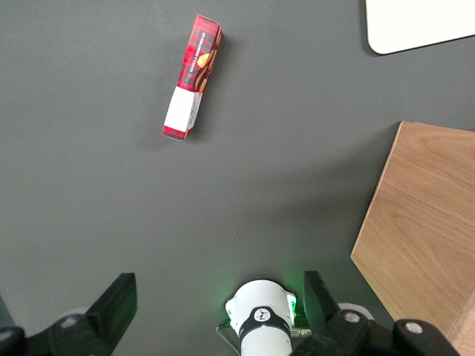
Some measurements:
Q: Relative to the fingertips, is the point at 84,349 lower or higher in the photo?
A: lower
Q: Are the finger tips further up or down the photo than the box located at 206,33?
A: down
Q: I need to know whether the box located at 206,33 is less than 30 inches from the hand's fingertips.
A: yep
